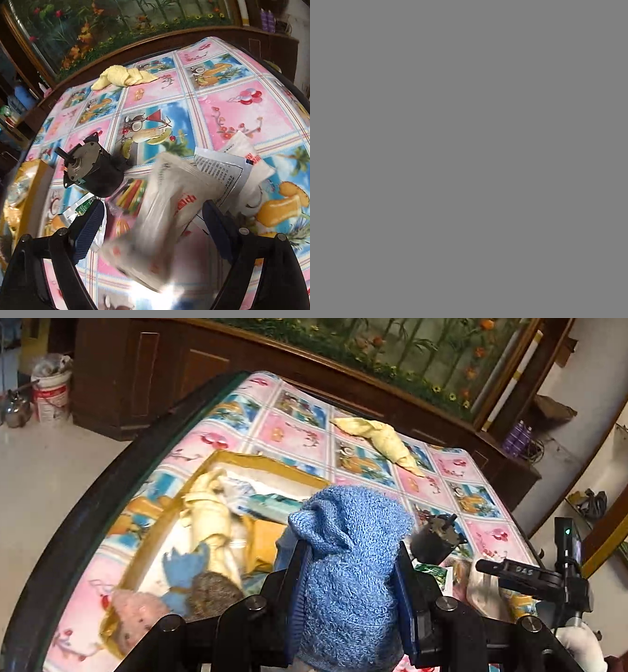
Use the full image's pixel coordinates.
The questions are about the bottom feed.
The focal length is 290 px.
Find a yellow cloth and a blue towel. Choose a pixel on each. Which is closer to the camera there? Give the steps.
Yellow cloth: at (383, 439), depth ≈ 63.5 cm
Blue towel: at (352, 587), depth ≈ 9.5 cm
Comparison: 9.5 < 63.5
Answer: blue towel
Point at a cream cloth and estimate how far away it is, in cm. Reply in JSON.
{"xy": [212, 512], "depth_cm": 25.6}
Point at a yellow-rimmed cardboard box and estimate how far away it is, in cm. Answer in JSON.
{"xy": [268, 467], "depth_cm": 37.6}
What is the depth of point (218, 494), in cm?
31.4
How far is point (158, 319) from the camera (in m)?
1.003
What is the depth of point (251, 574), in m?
0.254
